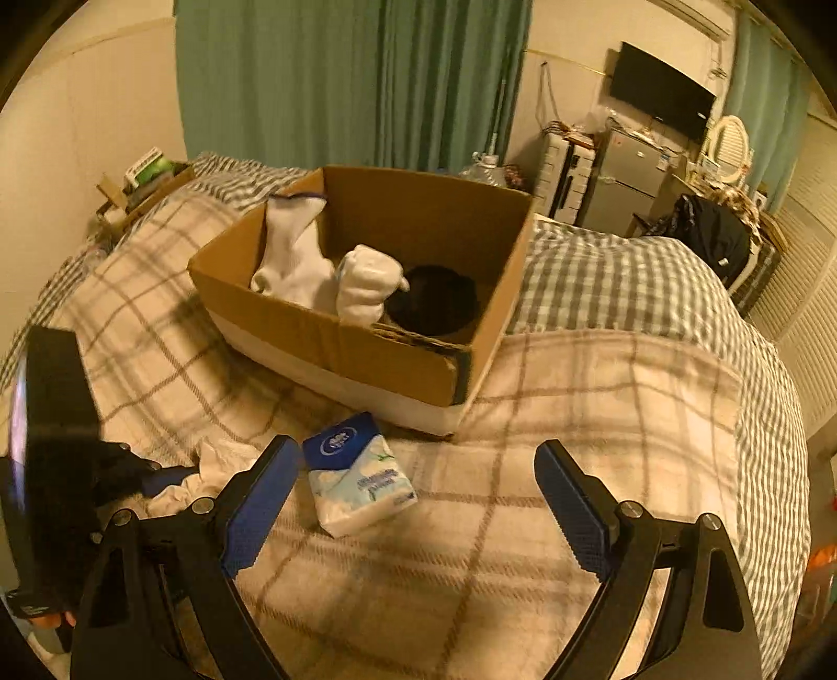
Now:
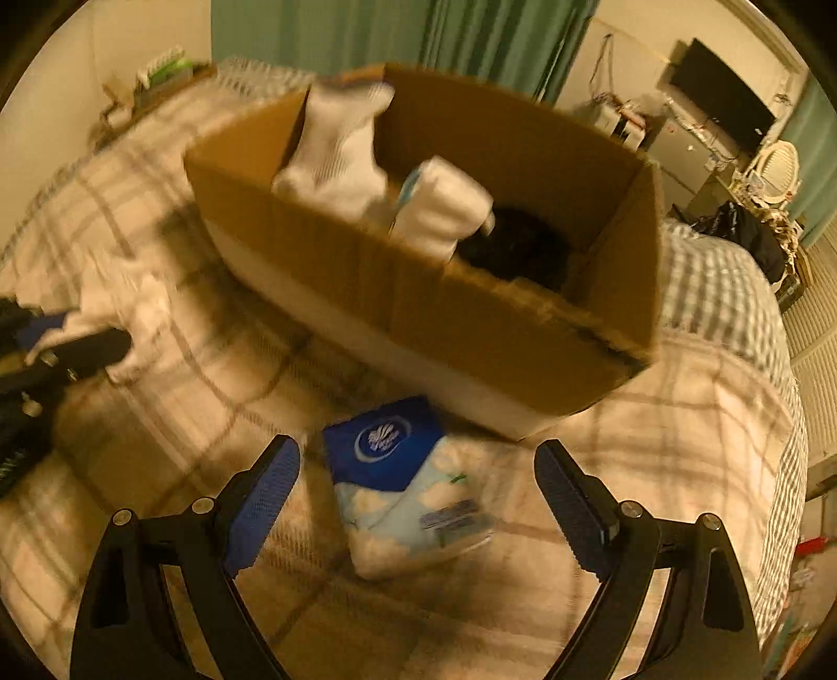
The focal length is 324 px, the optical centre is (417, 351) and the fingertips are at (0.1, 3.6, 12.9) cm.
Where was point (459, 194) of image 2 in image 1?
[374, 269]
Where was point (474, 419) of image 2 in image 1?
[409, 425]
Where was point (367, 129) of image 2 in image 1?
[312, 228]
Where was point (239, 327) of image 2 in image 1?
[241, 385]
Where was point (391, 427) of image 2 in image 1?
[344, 433]
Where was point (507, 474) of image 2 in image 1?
[432, 458]
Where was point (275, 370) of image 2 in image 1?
[270, 414]
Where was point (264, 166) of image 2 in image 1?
[244, 268]
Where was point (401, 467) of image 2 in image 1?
[348, 454]
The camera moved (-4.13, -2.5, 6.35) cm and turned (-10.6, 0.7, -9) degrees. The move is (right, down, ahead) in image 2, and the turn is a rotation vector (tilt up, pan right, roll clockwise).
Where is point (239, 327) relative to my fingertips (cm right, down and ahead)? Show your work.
Same point in image 1: (241, 385)
Lens distortion: too large to triangulate
Estimated depth ≈ 18.1 cm
Right of the camera ≈ -11.2 cm
Down from the camera ≈ -1.5 cm
Offset = (right, down, depth) − fingertips = (-11.2, -1.5, 18.1) − (0.1, 3.6, 12.9) = (-11.3, -5.1, 5.2) cm
If I closed now, would that point be between the fingertips? no
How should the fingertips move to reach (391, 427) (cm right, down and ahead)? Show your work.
Same point in image 1: (344, 433)
Lens distortion: small
Corrected for the turn = (344, 433) rotated by (10.6, -0.7, 9) degrees = (335, 359)
Disparity in y = 359 − 427 = -68 px
Pixels from centre = 359 − 351 = 8 px
Depth = (focal length × move down − pixels from centre × move ahead) / disparity = (324 × (-2.5) − 8 × 6.35) / (-68) = (-810 − 50.8) / (-68) = -860.8 / (-68) = 12.7 cm
Right of the camera = (x − centre x) × depth / focal length = (391 − 417) × 12.7 / 324 = -1.0 cm
Down from the camera = (y − centre y) × depth / focal length = (427 − 351) × 12.7 / 324 = 3.0 cm
Offset = (right, down, depth) − fingertips = (-1.0, 3.0, 12.7) − (0.1, 3.6, 12.9) = (-1.1, -0.6, -0.2) cm
If I closed now, would that point be between the fingertips? yes
